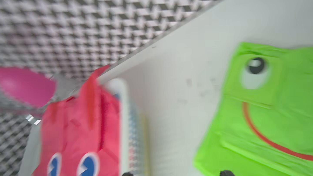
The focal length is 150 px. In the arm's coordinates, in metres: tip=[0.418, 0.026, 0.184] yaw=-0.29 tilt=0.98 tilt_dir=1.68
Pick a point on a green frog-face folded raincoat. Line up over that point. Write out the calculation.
Green frog-face folded raincoat: pixel (298, 114)
Where the gripper would land: (216, 166)
Error right in the picture ≈ 0.111 m
Error up in the picture ≈ 0.060 m
Picture right, in the arm's axes = (cos(yaw), sin(yaw)) = (cos(-0.29), sin(-0.29)) = (0.958, -0.286)
Picture up, in the arm's axes = (-sin(yaw), cos(yaw)) = (0.286, 0.958)
Move = error right * picture right + error up * picture up = 0.111 * (0.958, -0.286) + 0.060 * (0.286, 0.958) = (0.123, 0.026) m
Target = tip + move = (0.418, 0.026) + (0.123, 0.026) = (0.541, 0.052) m
Length of the move = sqrt(0.123^2 + 0.026^2) = 0.126 m
Lined up already (within 0.02 m)? 0.126 >= 0.02, so no
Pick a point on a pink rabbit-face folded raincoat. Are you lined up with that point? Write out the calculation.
Pink rabbit-face folded raincoat: pixel (76, 137)
Where the gripper would land: (216, 166)
Error right in the picture ≈ -0.234 m
Error up in the picture ≈ 0.041 m
Picture right, in the arm's axes = (cos(yaw), sin(yaw)) = (cos(-0.29), sin(-0.29)) = (0.958, -0.286)
Picture up, in the arm's axes = (-sin(yaw), cos(yaw)) = (0.286, 0.958)
Move = error right * picture right + error up * picture up = -0.234 * (0.958, -0.286) + 0.041 * (0.286, 0.958) = (-0.212, 0.106) m
Target = tip + move = (0.418, 0.026) + (-0.212, 0.106) = (0.206, 0.132) m
Length of the move = sqrt((-0.212)^2 + 0.106^2) = 0.237 m
Lined up (within 0.02 m)? 0.237 >= 0.02, so no
